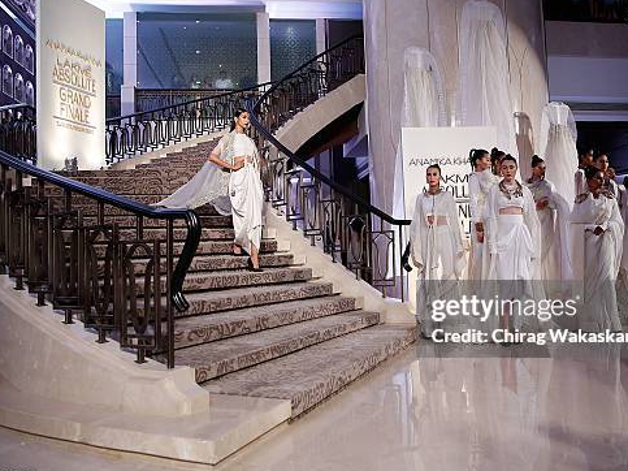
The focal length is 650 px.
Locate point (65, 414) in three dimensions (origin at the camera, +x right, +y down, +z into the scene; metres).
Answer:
(-1.15, 0.83, 3.07)

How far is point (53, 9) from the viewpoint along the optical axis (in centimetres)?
781

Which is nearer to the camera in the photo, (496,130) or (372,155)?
(496,130)

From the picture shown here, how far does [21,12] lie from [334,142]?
6.16m

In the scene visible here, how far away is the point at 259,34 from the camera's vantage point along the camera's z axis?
602 inches

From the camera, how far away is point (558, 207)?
620 cm

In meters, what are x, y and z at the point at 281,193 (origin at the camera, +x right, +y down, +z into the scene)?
(-0.39, -0.51, 7.94)

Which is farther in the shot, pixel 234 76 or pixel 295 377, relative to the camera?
pixel 234 76

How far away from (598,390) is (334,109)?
28.3ft

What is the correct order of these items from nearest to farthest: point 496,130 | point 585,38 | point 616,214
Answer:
point 616,214
point 496,130
point 585,38

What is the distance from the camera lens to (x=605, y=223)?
5806 mm

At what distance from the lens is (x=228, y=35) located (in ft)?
54.3

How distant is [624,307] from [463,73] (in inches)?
130

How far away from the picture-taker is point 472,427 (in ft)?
10.00

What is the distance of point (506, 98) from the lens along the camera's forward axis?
7.62 m

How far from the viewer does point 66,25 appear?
26.3ft

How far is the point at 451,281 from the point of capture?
19.2 feet

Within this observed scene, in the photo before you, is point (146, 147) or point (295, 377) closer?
point (295, 377)

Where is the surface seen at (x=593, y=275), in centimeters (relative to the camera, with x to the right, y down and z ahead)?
(253, 36, 578)

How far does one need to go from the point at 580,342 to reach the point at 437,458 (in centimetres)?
351

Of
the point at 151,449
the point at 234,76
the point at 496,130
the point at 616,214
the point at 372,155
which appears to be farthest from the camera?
the point at 234,76

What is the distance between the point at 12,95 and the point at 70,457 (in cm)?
948

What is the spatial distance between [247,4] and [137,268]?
38.7 ft
